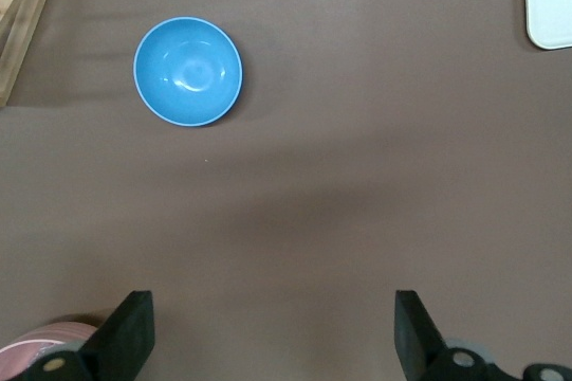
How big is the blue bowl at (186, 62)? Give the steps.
Actual size ≈ 13.6 cm
Edges: (188, 17), (188, 125)
Size in the image = 125 - 17 = 108 px
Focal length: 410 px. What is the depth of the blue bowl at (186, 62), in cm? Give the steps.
Distance = focal length × actual size / size in the image = 410 × 13.6 / 108 = 51.6 cm
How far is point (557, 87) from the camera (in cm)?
58.0
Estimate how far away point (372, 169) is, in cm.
59.5
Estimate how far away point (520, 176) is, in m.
0.603
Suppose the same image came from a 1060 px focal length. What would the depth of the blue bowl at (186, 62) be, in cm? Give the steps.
Distance = focal length × actual size / size in the image = 1060 × 13.6 / 108 = 133.5 cm
